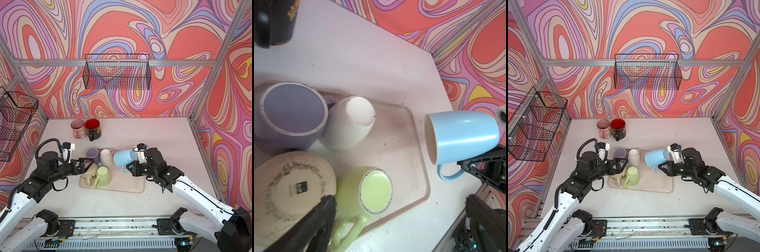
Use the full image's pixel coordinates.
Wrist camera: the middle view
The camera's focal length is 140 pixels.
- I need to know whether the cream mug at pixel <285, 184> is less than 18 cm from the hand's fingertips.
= yes
